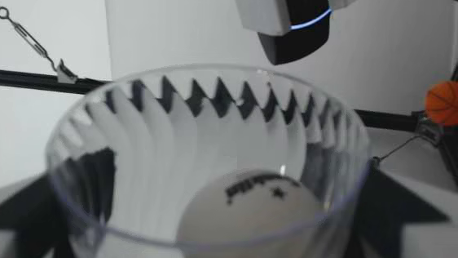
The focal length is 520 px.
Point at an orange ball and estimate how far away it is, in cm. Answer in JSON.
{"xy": [442, 95], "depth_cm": 73.7}
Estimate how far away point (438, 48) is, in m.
0.836
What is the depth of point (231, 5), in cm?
81.2
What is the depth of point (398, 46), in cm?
83.5
